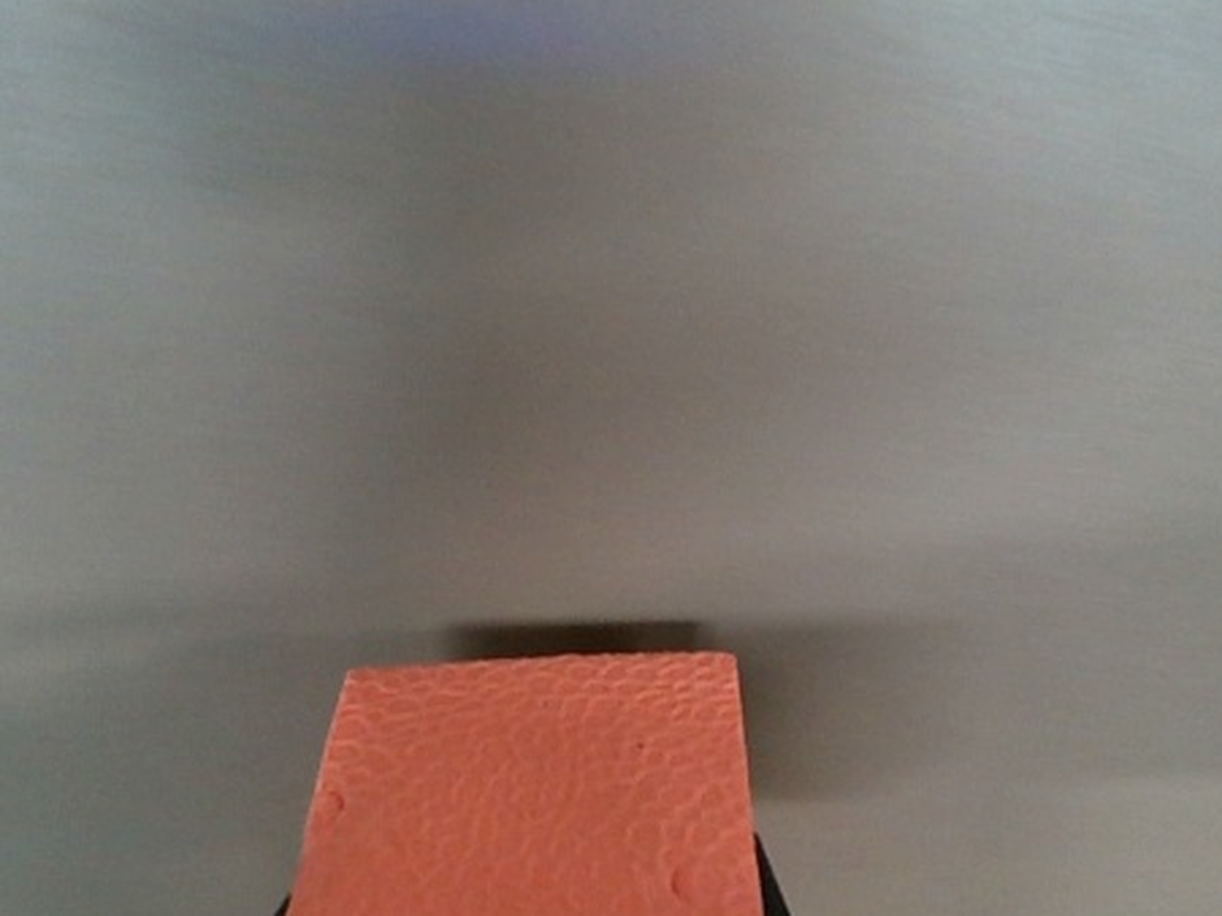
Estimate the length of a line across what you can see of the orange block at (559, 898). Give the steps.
Physical size ≈ 5.4 cm
Endpoints: (293, 898), (760, 898)
Size in the image = 760 - 293 = 467 px
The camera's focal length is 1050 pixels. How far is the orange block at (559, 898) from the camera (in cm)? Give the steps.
Distance = focal length · physical size / size in the image = 1050 · 5.4 / 467 = 12.1 cm
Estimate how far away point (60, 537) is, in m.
0.17
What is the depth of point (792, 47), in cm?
13.3
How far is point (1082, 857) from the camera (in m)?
0.18
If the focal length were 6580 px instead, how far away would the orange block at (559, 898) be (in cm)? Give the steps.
Distance = focal length · physical size / size in the image = 6580 · 5.4 / 467 = 76.1 cm
